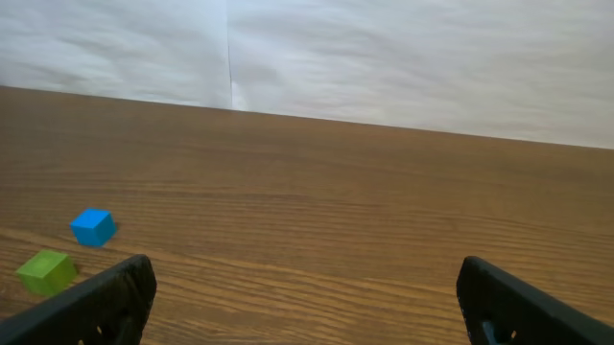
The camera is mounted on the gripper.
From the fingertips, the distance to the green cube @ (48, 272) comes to 0.27 m.
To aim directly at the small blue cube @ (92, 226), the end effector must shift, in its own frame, down.
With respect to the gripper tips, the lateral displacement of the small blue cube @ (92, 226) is 0.22 m to the left.
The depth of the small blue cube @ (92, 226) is 0.31 m.
